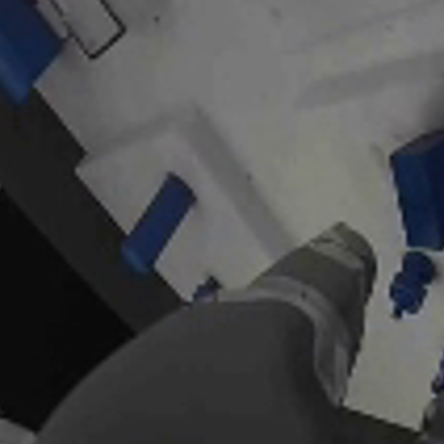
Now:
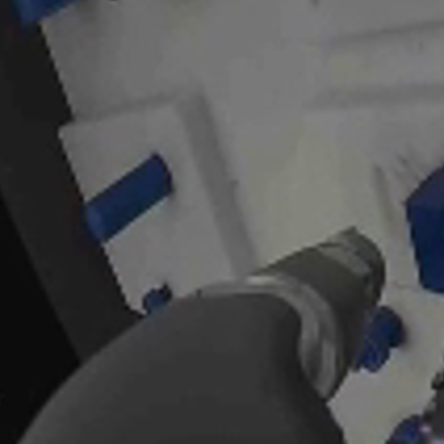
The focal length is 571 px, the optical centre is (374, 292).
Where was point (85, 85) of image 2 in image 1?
[91, 124]
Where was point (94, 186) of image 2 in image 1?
[128, 218]
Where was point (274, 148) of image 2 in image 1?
[277, 141]
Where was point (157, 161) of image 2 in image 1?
[174, 180]
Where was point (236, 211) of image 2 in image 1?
[258, 201]
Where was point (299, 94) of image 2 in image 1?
[287, 91]
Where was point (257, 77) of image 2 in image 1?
[245, 85]
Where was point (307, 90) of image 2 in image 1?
[294, 86]
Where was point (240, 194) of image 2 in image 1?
[257, 185]
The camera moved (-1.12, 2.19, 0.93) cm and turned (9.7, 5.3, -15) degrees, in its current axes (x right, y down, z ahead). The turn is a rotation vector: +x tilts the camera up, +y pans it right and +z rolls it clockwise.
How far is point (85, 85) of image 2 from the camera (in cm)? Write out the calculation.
Same point in image 1: (91, 124)
Lens distortion: too large to triangulate
Estimated depth: about 29.2 cm
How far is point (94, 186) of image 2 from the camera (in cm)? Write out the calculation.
Same point in image 1: (128, 218)
Lens distortion: too large to triangulate
Estimated depth: about 31.4 cm
